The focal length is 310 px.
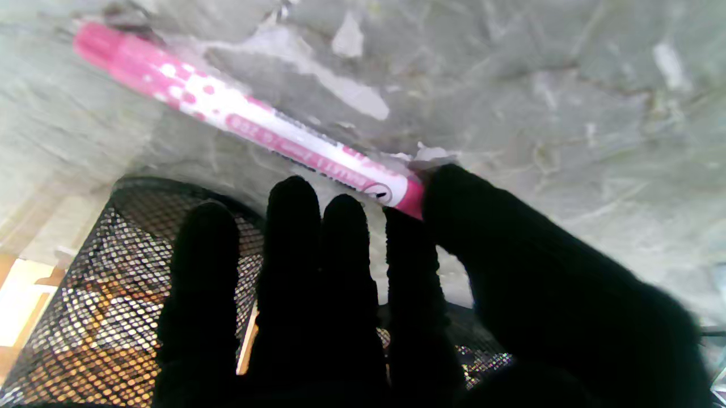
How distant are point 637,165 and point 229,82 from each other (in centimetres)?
11.8

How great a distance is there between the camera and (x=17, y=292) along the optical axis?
0.966 feet

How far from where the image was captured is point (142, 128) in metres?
0.103

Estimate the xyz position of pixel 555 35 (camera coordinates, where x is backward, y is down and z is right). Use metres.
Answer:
(-0.062, -0.034, 0.040)

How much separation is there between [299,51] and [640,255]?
0.167 metres

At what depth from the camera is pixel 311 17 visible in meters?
0.065

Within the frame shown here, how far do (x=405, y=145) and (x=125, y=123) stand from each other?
3.63 inches

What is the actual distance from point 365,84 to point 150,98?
2.53 inches

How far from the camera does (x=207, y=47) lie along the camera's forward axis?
0.241ft

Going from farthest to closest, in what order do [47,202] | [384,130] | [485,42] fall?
[47,202] → [384,130] → [485,42]

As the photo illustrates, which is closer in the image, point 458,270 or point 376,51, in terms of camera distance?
point 376,51

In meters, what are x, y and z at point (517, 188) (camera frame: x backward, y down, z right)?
(-0.107, -0.006, 0.056)

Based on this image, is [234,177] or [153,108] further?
[234,177]

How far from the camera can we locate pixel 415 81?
0.246 ft

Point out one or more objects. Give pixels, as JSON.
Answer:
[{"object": "pink-and-white pen", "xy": [255, 130]}, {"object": "cup", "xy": [113, 283]}]

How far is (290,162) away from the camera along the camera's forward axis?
109mm

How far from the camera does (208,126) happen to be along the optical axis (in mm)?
98

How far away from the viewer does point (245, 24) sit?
6.7 centimetres
